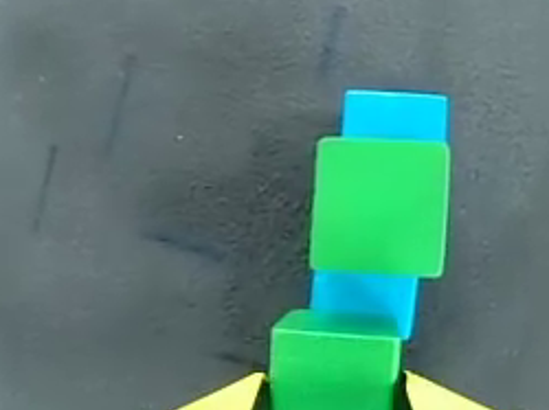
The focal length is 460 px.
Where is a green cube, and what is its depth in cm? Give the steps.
Location: (381, 189)
Opposite edges: (376, 272), (384, 140)
Span in pixels = √((384 - 376)² + (272 - 140)²) = 132 px
Physical span ≈ 3.0 cm
Depth = focal length · physical span / span in pixels = 460 · 3.0 / 132 = 10.5 cm
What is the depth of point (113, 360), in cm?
17.3
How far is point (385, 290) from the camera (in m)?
0.130
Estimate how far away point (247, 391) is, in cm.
9.9
